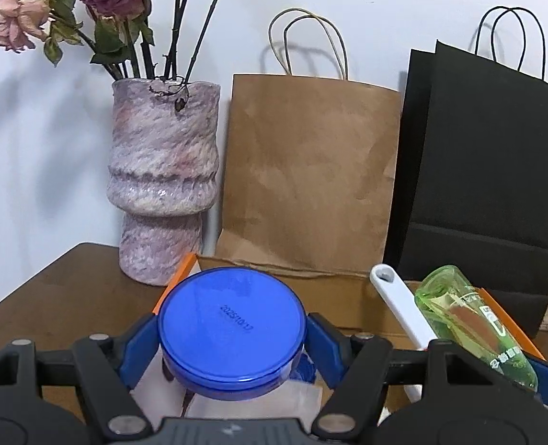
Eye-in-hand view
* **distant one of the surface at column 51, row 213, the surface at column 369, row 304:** the surface at column 51, row 213
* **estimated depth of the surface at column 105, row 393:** 7 centimetres
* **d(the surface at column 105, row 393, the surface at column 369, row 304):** 34 centimetres
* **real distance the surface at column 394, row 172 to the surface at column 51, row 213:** 53 centimetres
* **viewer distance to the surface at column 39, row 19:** 25 centimetres
